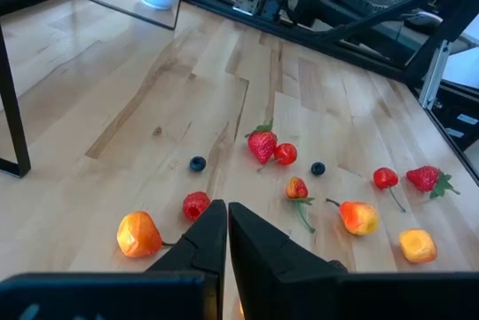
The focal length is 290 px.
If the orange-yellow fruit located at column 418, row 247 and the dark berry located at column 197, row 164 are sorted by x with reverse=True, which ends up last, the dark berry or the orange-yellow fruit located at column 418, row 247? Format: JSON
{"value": "the dark berry"}
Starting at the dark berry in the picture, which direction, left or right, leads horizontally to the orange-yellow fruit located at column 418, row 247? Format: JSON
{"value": "right"}
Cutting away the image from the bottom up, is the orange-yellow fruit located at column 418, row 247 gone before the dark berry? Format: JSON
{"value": "yes"}
